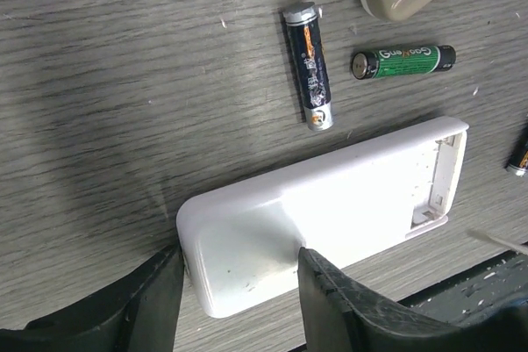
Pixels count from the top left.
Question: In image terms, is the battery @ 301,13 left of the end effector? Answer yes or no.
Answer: no

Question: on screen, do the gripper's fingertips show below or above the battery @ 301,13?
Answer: below

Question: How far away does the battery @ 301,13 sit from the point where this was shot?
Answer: approx. 11.6 cm

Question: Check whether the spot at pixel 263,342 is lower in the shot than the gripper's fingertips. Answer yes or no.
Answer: yes

